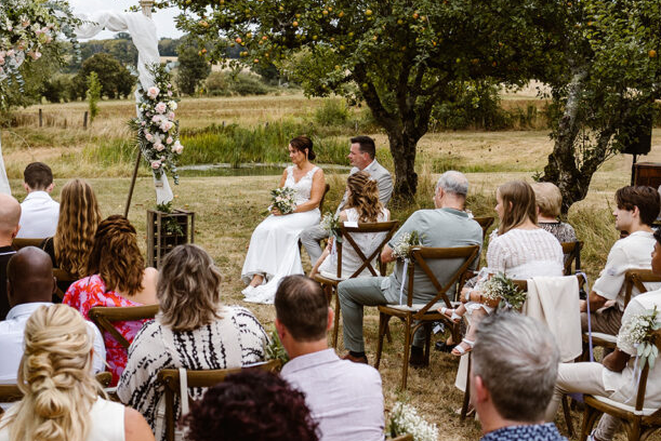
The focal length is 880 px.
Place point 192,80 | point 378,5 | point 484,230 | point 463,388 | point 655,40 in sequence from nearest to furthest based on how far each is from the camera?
point 463,388
point 484,230
point 655,40
point 378,5
point 192,80

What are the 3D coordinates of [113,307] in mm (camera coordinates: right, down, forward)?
(-1016, 408, 4099)

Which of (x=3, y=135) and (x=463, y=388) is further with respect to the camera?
(x=3, y=135)

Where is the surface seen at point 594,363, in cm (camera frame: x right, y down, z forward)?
(139, 76, 460)

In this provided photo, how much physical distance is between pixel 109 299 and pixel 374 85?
9.47 meters

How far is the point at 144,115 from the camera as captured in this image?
27.8 feet

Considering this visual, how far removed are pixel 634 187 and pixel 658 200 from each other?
169mm

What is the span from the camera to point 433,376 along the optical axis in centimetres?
648

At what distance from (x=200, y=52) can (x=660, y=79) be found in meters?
6.17

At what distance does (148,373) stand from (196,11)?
379 inches

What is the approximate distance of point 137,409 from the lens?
3647 millimetres

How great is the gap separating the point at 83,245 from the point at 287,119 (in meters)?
20.3

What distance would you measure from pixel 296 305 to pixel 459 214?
316cm

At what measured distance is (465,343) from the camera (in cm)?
531

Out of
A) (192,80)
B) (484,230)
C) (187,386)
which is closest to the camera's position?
(187,386)

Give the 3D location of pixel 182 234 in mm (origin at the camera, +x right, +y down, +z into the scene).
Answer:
(-1386, 128, 8220)

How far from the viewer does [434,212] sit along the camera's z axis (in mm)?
6093

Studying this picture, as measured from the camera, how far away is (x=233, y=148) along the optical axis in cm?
2220

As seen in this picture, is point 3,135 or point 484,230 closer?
point 484,230

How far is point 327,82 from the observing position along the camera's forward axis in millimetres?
11791

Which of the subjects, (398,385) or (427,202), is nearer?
(398,385)

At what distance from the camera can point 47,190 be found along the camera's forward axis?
20.8 ft

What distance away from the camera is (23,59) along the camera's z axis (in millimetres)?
7764
